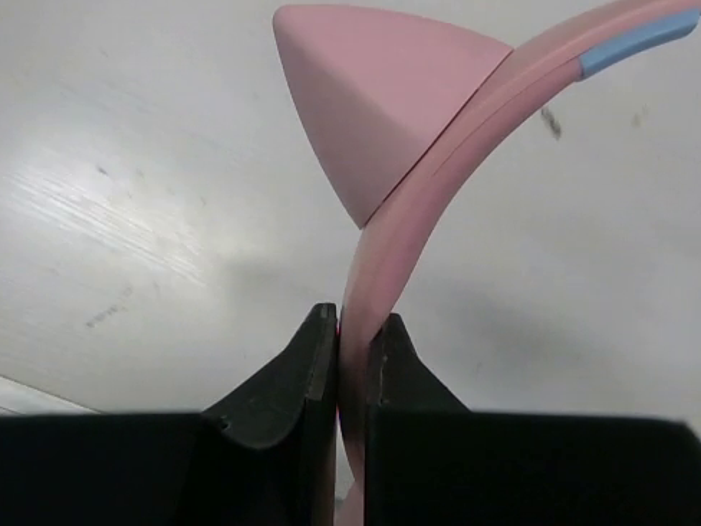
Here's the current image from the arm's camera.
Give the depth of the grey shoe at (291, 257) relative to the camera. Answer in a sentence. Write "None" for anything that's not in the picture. None
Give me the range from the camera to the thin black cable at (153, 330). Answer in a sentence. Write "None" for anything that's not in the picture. None
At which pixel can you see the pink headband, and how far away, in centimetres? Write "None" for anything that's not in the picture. (418, 203), 11.4 cm
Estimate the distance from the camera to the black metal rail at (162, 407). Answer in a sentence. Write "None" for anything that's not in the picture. None
